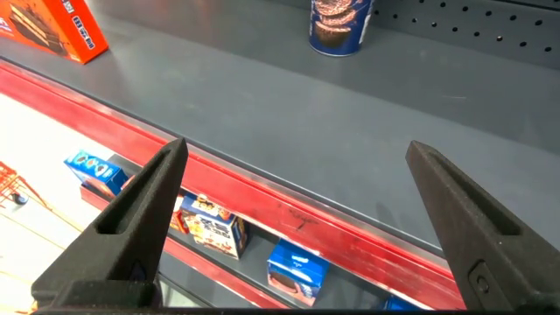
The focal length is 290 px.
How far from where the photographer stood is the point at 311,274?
18.79 inches

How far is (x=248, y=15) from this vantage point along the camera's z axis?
45.1 centimetres

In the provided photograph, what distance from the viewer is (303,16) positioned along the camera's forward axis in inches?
17.74

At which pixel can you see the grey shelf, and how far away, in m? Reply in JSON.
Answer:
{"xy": [289, 96], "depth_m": 0.332}

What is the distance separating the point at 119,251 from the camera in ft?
0.229

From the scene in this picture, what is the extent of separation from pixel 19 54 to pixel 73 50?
3.42 inches

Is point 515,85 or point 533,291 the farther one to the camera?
point 515,85

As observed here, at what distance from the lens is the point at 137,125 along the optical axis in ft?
0.974

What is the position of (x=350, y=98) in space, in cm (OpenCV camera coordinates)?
(8.4, -6.7, 33.6)

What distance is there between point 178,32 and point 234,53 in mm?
99

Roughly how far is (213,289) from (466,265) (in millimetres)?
936

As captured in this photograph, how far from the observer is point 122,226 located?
8.3cm

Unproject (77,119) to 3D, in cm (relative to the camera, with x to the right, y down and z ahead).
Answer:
(-22.8, -4.1, 32.5)

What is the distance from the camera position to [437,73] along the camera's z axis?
1.219 ft

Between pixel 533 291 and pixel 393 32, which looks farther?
pixel 393 32

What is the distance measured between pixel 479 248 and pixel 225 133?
9.62 inches

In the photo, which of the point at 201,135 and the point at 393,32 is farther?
the point at 393,32

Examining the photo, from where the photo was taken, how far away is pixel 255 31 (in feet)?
1.382
